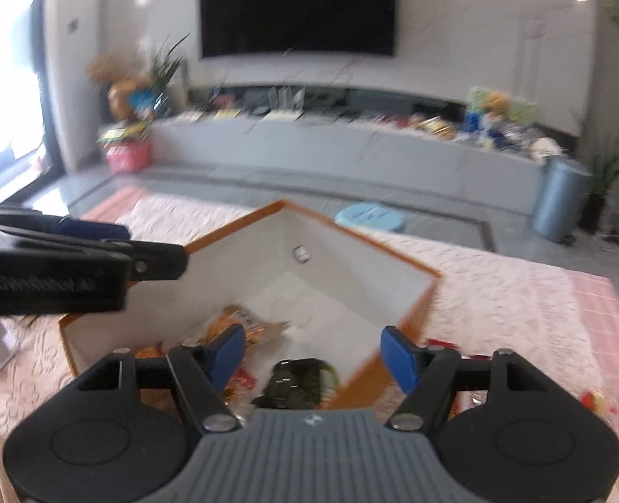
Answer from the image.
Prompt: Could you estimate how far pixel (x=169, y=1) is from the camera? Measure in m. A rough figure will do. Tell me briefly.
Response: Pixel (x=169, y=1) lies at roughly 1.5 m from the camera.

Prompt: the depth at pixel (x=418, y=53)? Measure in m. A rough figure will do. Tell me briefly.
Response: From the lens, pixel (x=418, y=53) is about 1.4 m away.

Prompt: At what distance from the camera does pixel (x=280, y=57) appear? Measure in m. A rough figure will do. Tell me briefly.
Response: Pixel (x=280, y=57) has a depth from the camera of 1.6 m.

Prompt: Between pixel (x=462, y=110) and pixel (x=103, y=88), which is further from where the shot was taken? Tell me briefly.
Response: Between pixel (x=103, y=88) and pixel (x=462, y=110), the one lying at greater depth is pixel (x=103, y=88).

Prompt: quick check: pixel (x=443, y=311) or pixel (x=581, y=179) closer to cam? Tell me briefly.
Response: Of pixel (x=443, y=311) and pixel (x=581, y=179), the lower depth value goes to pixel (x=443, y=311).

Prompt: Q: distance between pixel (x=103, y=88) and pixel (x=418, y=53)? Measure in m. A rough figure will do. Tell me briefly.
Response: The straight-line distance between pixel (x=103, y=88) and pixel (x=418, y=53) is 2.3 m.

